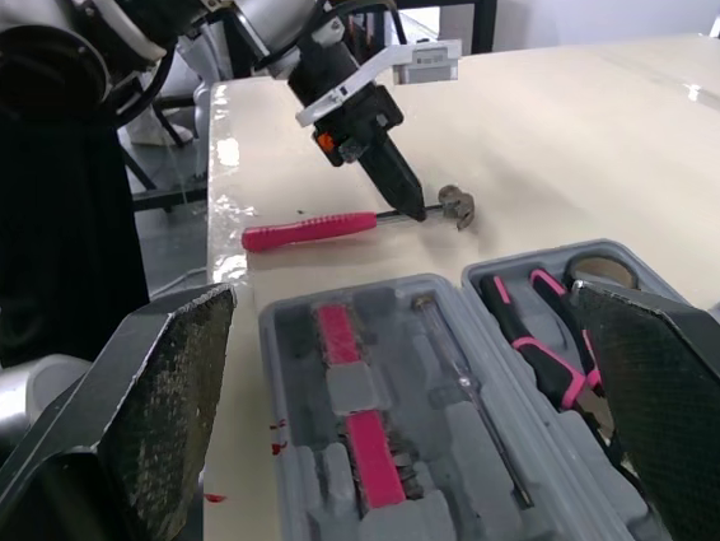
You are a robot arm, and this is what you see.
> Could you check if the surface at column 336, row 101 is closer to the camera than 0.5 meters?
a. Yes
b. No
a. Yes
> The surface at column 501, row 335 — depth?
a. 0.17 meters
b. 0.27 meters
b. 0.27 meters
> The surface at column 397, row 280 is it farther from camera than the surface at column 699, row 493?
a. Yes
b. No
a. Yes
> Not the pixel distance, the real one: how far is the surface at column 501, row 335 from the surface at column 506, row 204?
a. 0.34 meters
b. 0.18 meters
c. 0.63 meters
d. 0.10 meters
b. 0.18 meters
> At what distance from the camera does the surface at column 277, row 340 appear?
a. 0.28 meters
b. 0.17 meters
a. 0.28 meters
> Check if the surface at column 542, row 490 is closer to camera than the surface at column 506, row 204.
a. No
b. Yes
b. Yes
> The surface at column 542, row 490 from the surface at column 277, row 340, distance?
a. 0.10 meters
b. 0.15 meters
b. 0.15 meters
